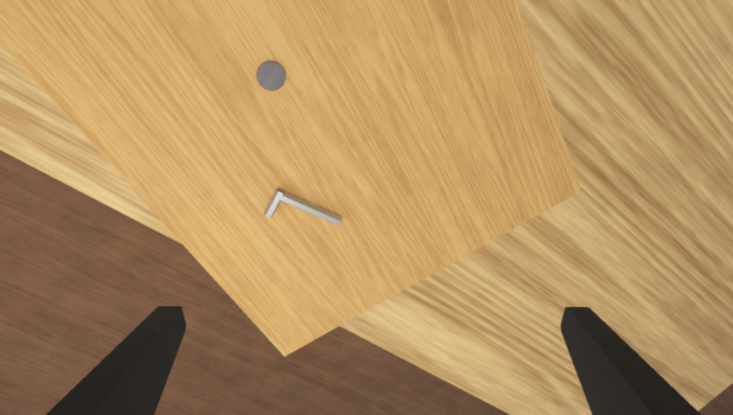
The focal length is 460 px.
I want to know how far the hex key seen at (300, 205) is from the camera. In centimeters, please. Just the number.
36.6

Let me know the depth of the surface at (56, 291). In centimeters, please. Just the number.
103.0

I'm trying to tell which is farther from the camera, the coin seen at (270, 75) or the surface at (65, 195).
surface at (65, 195)

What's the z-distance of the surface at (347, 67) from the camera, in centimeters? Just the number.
33.4

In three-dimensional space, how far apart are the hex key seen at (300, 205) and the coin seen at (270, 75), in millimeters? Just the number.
102

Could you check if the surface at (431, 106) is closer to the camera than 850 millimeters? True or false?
True

